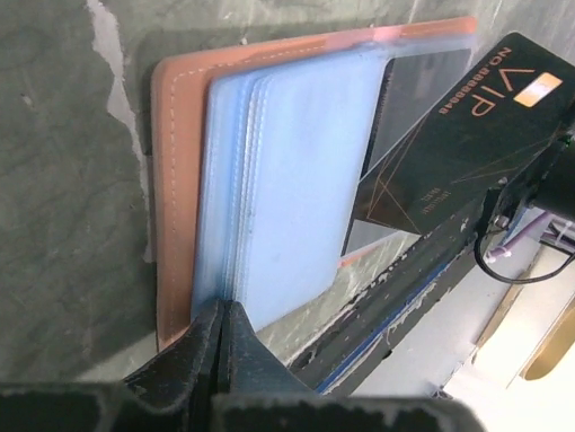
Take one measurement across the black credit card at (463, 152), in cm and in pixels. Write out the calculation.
Real size ≈ 8.6 cm
Opposite edges: (388, 225), (561, 58)
Apparent size = √((561 - 388)² + (225 - 58)²) = 240 px
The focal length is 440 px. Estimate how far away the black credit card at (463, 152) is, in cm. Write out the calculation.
Depth = focal length · real size / apparent size = 440 · 8.6 / 240 = 15.8 cm
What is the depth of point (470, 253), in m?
0.385
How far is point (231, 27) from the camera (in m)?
0.107
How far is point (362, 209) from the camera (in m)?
0.185
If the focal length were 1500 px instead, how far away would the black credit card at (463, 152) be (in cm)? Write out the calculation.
Depth = focal length · real size / apparent size = 1500 · 8.6 / 240 = 53.8 cm
